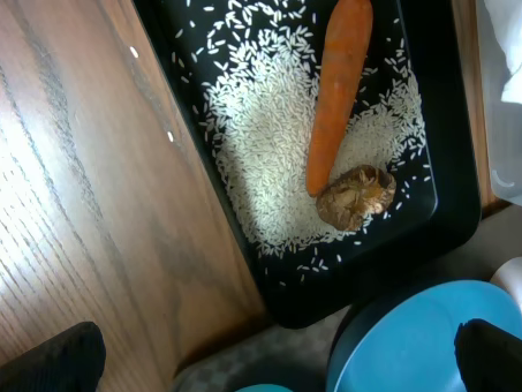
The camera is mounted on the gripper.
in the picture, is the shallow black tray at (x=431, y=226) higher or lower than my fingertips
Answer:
higher
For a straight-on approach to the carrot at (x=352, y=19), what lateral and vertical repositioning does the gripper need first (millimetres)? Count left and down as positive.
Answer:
-44, -76
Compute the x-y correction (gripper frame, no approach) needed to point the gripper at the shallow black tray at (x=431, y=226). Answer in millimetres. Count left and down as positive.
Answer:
-132, 86
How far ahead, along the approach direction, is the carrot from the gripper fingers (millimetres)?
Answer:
192
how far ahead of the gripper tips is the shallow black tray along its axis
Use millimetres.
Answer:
218
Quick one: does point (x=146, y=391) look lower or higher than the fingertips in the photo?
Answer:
lower
